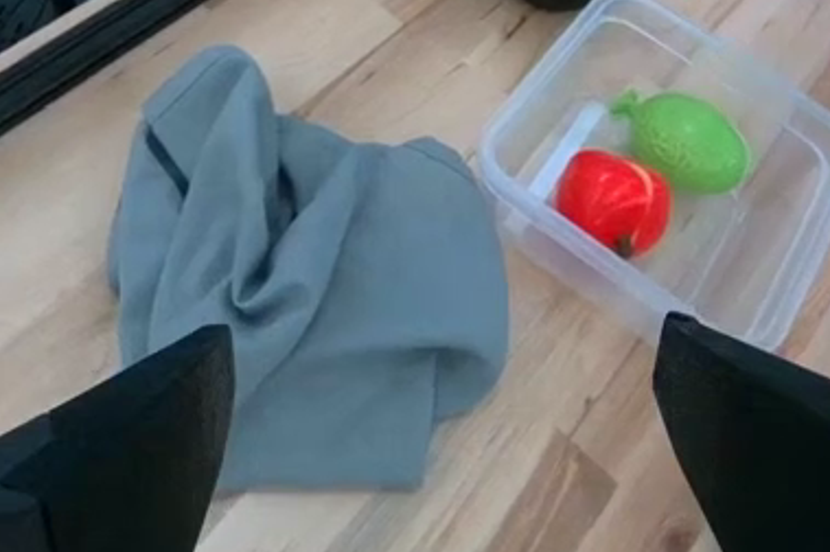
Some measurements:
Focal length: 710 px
Input: Which way, and how far, should the hand shift sideways to be centered on the red fruit (m)? Tell me briefly.
Output: Approximately 0.110 m right.
Input: The grey cloth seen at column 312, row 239 is on the left or the right of the end effector? Tell me briefly.
Output: It's left for the grey cloth.
Input: Teleop check — nudging the hand 0.11 m forward, would it still be short of the red fruit? Answer yes or no.
Output: yes
Input: How far in the gripper's pointing direction does the grey cloth lie beyond the fingertips (m)? Tell me briefly.
Output: 0.188 m.
